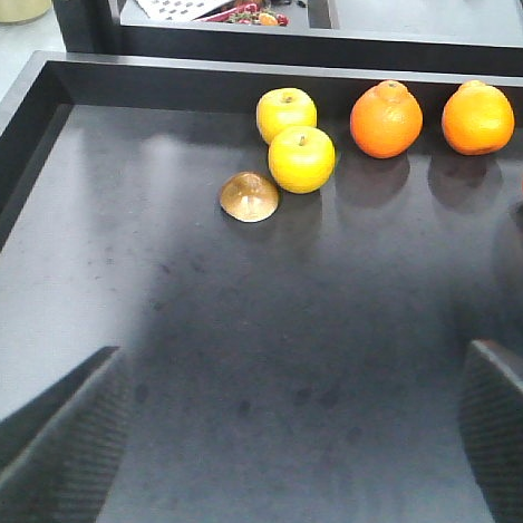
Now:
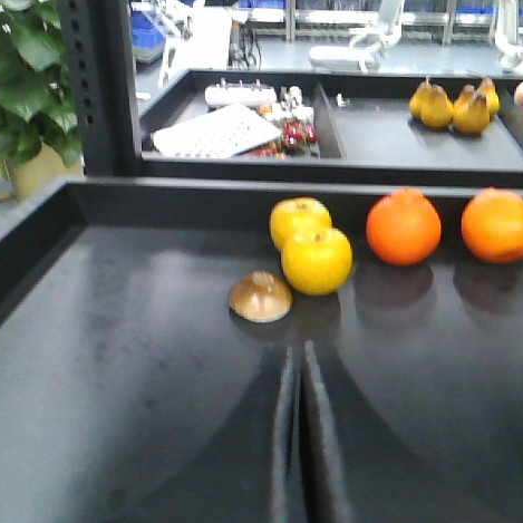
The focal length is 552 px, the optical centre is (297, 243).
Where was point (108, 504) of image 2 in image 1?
[135, 397]
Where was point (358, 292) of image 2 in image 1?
[339, 188]
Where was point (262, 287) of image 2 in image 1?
[251, 189]
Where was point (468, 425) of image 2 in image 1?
[422, 326]
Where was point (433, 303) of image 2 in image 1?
[406, 201]
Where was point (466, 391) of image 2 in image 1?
[425, 294]
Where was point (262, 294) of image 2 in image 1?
[251, 197]
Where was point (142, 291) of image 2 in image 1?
[137, 187]
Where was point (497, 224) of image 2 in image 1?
[475, 121]
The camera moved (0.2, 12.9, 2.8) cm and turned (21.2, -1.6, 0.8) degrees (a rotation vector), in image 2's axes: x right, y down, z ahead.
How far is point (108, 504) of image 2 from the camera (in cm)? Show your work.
Same point in image 1: (135, 397)
Lens distortion: small
With the camera's turn undone = (135, 397) rotated by (-21.2, 1.6, -0.8) degrees = (125, 656)
Disparity in y = 656 - 504 = 152 px
Pixels from centre = 656 - 243 = 413 px
Depth = (focal length · move down - pixels from centre · move ahead) / disparity = (552 · 12.9 - 413 · 2.8) / 152 = (7120.8 - 1156.4) / 152 = 5964.4 / 152 = 39.2 cm
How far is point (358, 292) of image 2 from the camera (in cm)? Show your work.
Same point in image 1: (339, 188)
Lens distortion: small
With the camera's turn undone = (339, 188) rotated by (-21.2, 1.6, -0.8) degrees = (357, 396)
Disparity in y = 396 - 292 = 104 px
Pixels from centre = 396 - 243 = 153 px
Depth = (focal length · move down - pixels from centre · move ahead) / disparity = (552 · 12.9 - 153 · 2.8) / 104 = (7120.8 - 428.4) / 104 = 6692.4 / 104 = 64.3 cm
